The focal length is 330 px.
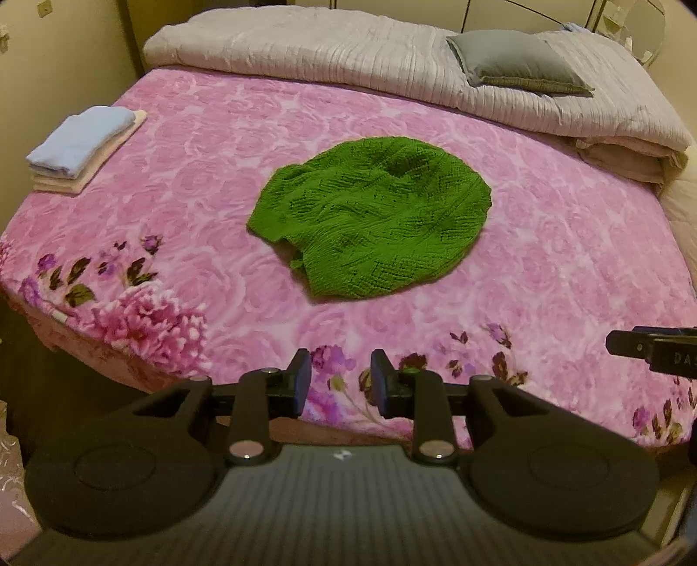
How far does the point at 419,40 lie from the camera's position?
0.891 meters

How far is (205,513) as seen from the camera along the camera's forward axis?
41 mm

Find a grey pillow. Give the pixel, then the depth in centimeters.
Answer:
(519,65), 69.8 centimeters

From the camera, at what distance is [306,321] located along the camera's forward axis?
1.577 ft

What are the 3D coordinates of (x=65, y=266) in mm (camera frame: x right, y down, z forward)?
(-553, -24, 481)

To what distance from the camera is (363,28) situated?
3.022 ft

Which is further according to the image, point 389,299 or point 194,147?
point 194,147

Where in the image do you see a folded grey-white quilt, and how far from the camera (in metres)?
(349, 57), 0.775 metres

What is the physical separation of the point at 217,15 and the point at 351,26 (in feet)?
1.913

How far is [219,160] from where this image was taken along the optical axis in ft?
2.173

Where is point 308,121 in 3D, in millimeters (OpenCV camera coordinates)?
(-81, -392, 748)

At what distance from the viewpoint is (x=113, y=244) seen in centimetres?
52.2

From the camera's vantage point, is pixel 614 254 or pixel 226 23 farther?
pixel 226 23

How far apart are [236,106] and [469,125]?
0.649 metres

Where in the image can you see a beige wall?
[65, 52]

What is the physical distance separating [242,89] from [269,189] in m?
0.505

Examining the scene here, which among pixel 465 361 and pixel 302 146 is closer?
pixel 465 361

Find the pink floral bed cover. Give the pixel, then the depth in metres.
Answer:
(566, 270), 0.564 metres

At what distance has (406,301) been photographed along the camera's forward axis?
1.669ft

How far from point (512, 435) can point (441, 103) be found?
95.5cm

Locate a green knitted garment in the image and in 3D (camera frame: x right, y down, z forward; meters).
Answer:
(370, 216), at (0.052, -0.109, 0.562)

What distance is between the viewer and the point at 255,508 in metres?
0.044
